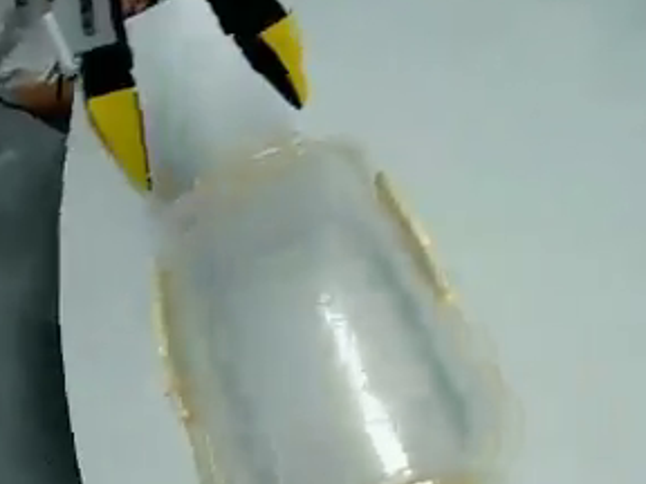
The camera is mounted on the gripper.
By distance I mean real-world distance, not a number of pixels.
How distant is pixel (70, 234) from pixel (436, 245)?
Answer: Approx. 28.2 cm.
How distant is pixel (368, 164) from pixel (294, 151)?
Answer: Approx. 5.8 cm.
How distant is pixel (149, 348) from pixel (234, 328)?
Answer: Approx. 5.7 cm.
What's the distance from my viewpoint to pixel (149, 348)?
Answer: Approx. 26.6 cm.
